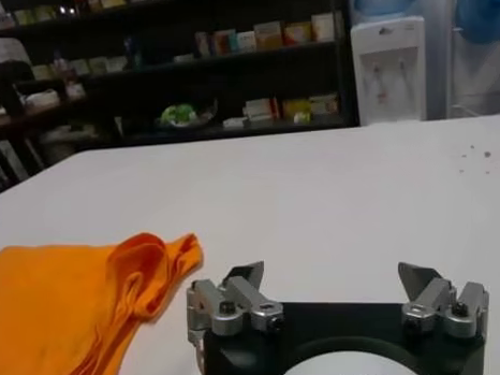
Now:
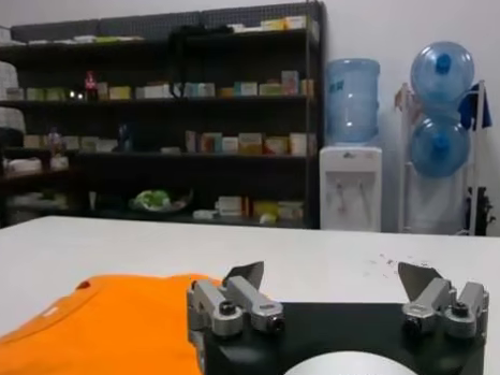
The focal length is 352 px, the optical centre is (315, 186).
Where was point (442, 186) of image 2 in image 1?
[493, 51]
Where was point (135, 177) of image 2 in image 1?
[155, 94]
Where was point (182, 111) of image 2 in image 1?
[187, 9]
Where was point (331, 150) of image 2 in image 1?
[363, 28]
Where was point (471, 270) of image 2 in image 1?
out of view
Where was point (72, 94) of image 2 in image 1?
[62, 9]
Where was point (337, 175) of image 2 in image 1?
[373, 57]
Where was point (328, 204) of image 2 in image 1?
[366, 92]
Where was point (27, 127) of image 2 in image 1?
[30, 57]
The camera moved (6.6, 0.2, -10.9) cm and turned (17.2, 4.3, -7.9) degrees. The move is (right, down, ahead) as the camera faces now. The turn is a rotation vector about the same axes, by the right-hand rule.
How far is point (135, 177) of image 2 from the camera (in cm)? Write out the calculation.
In image 1: (155, 94)
Lens distortion: small
With the camera's turn undone = (155, 94) rotated by (-17.2, -4.3, 7.9) degrees = (136, 177)
Disparity in x = 136 - 135 = 1 px, too small to triangulate
Depth by eye ≈ 233.9 cm
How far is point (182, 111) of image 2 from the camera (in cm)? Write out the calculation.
In image 1: (187, 9)
Lens distortion: small
With the camera's turn undone = (187, 9) rotated by (-17.2, -4.3, 7.9) degrees = (188, 108)
Disparity in x = 188 - 182 = 6 px, too small to triangulate
Depth by eye ≈ 221.8 cm
